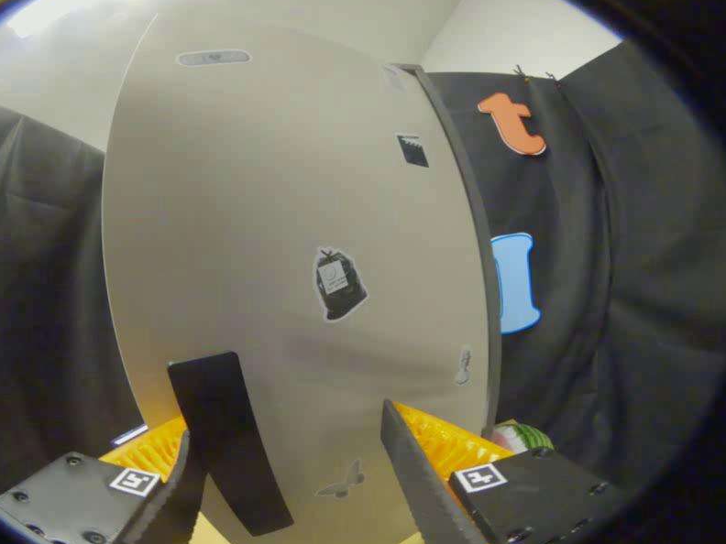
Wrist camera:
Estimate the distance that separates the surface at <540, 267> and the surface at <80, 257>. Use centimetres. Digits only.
133
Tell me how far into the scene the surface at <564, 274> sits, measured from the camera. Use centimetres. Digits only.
76
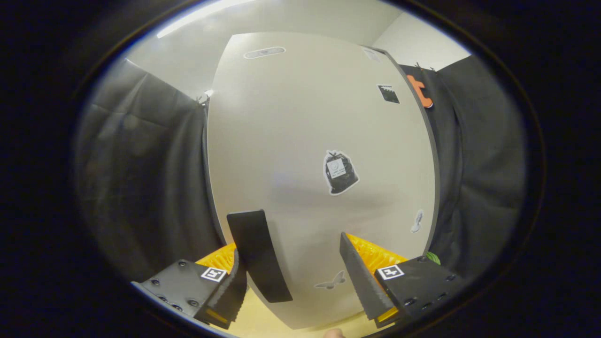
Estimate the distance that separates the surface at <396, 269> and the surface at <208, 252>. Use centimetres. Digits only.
91
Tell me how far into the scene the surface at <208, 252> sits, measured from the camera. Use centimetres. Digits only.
62
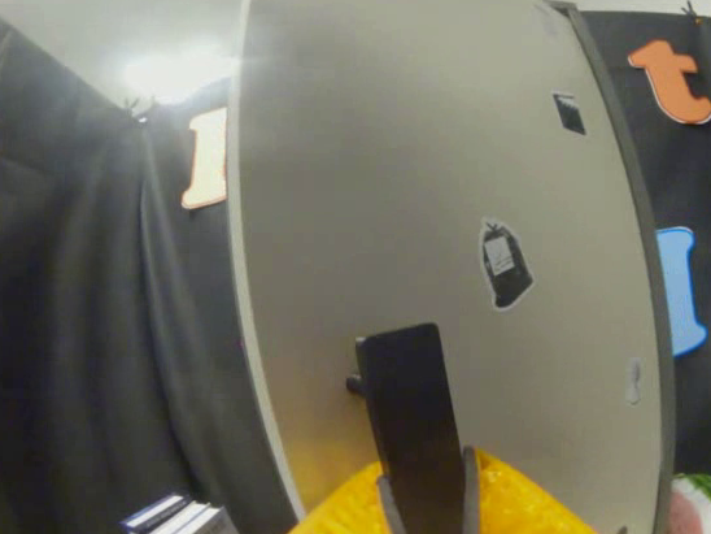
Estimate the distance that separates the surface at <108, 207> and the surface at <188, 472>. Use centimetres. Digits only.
74
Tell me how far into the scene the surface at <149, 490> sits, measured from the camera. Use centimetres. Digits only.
72
